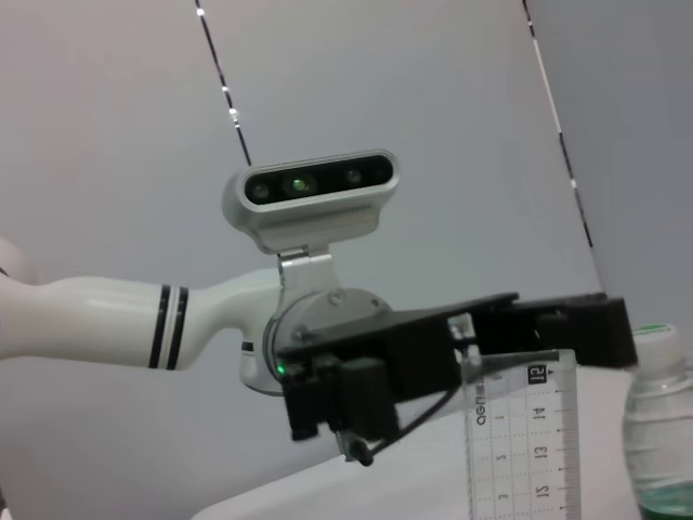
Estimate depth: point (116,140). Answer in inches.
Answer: 31.3
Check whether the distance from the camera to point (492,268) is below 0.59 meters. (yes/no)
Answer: no
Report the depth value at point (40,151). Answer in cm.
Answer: 77.9
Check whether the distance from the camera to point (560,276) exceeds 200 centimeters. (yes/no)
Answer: no
